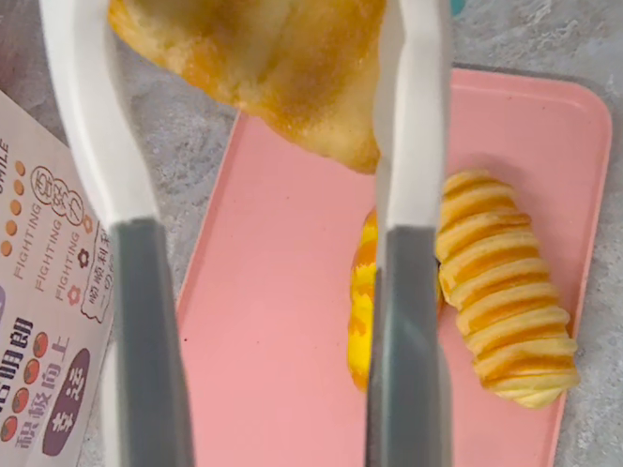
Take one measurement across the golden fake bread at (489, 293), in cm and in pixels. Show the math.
Actual size: about 5.8 cm
Edge pixels: (456, 308), (547, 270)
Size in the image = sqrt((547 - 456)^2 + (308 - 270)^2) = 99 px
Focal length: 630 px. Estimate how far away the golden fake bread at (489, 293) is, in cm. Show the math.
Distance = focal length * actual size / size in the image = 630 * 5.8 / 99 = 36.9 cm
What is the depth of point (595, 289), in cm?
41.0
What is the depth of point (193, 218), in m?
0.500
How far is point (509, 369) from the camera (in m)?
0.362
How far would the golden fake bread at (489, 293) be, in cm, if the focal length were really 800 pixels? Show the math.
Distance = focal length * actual size / size in the image = 800 * 5.8 / 99 = 46.9 cm
